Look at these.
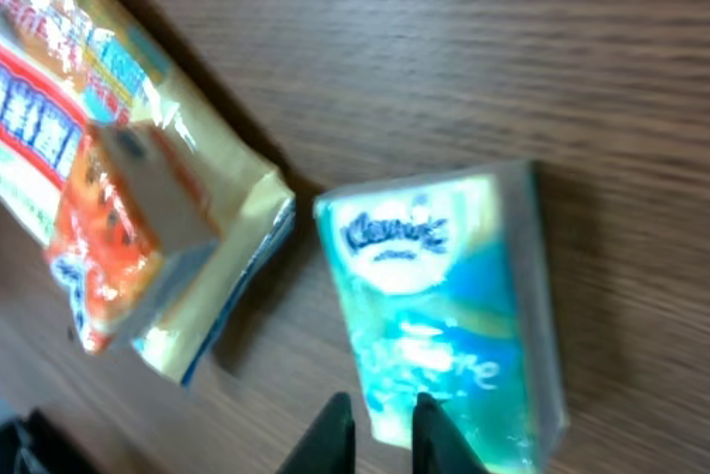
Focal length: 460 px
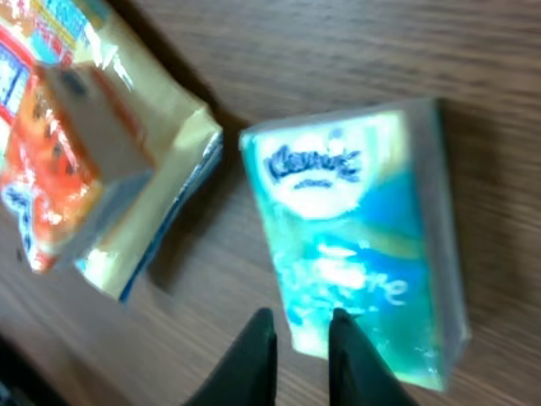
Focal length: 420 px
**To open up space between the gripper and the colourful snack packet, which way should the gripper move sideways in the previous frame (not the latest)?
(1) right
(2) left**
(1) right

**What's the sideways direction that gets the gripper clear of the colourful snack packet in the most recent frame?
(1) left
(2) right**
(2) right

